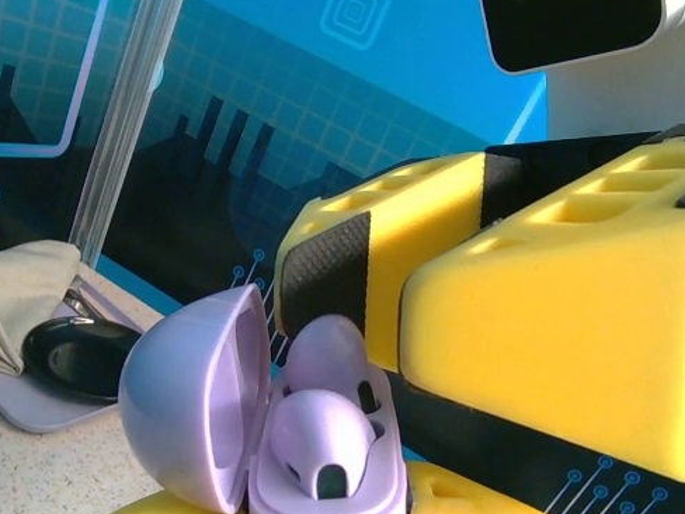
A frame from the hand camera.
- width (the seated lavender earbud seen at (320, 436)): 1.4 cm.
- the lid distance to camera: 6.5 cm.
